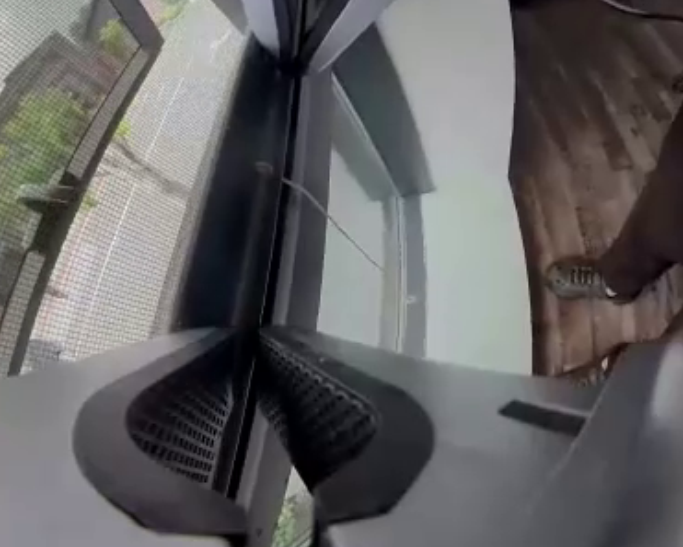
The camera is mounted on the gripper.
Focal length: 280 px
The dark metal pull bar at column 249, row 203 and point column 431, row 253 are 943 millimetres apart.
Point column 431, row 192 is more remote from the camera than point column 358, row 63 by 514 millimetres.
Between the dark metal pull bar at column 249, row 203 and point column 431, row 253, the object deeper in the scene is point column 431, row 253.
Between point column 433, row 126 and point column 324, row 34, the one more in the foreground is point column 324, row 34.
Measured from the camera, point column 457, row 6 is 363 millimetres away.
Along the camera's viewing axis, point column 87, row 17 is 172 millimetres out.
